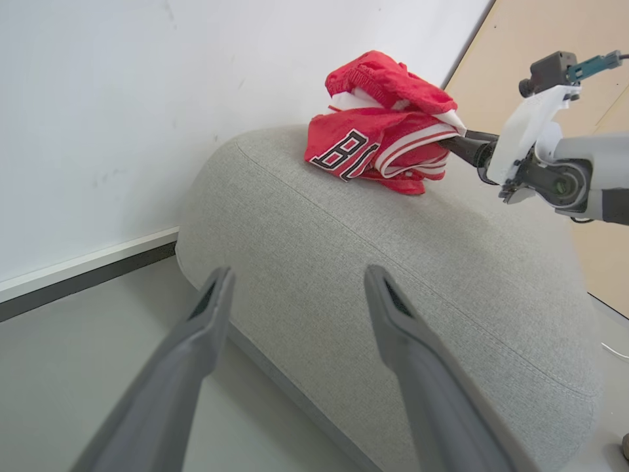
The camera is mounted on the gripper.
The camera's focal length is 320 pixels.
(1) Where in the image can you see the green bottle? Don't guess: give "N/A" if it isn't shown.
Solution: N/A
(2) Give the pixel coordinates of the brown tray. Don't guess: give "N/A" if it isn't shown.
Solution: N/A
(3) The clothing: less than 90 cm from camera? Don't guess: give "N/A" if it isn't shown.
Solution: yes
